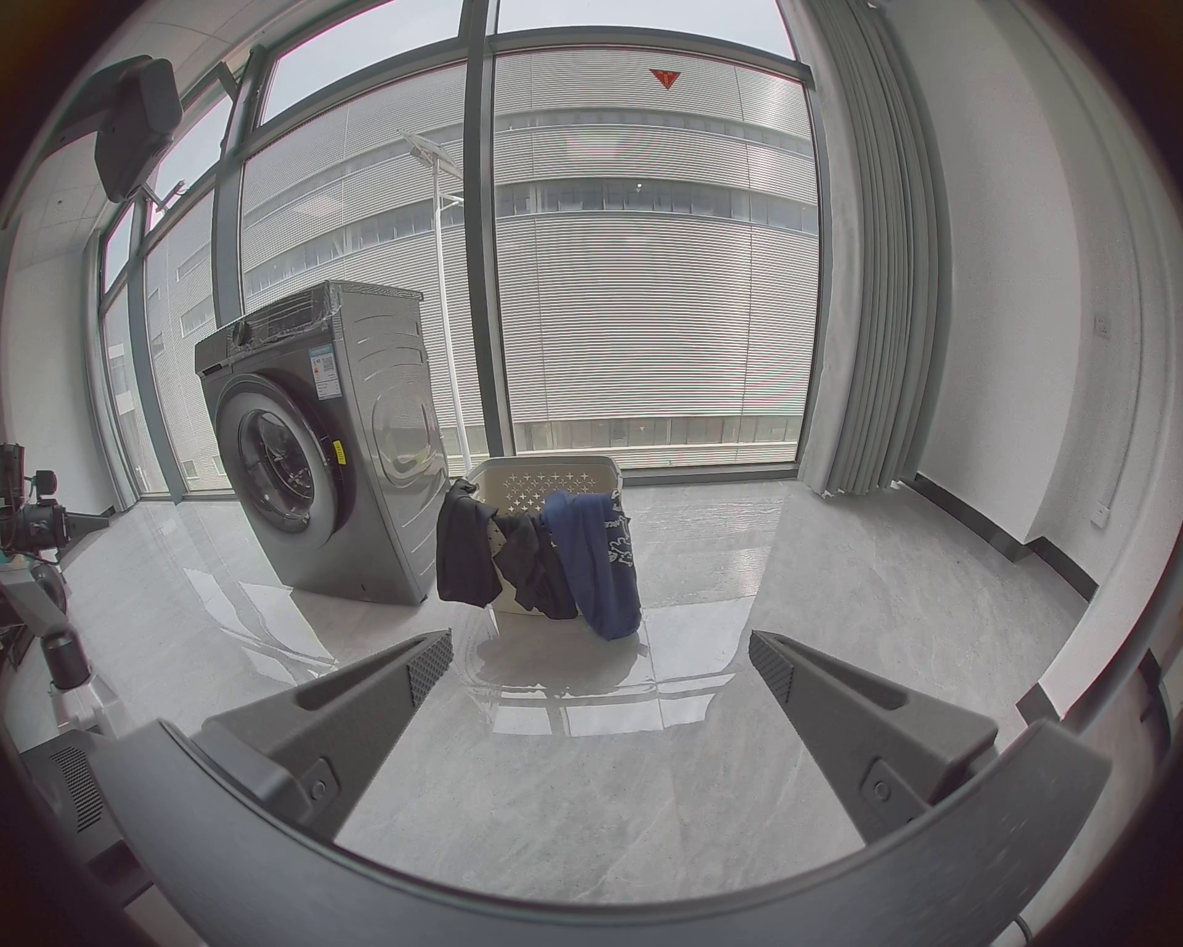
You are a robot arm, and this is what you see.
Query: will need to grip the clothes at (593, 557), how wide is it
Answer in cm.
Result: It's about 14.8 cm across.
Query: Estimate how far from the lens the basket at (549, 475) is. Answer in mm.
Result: Maybe 883 mm.
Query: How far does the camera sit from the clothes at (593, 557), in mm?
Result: Estimated at 631 mm.
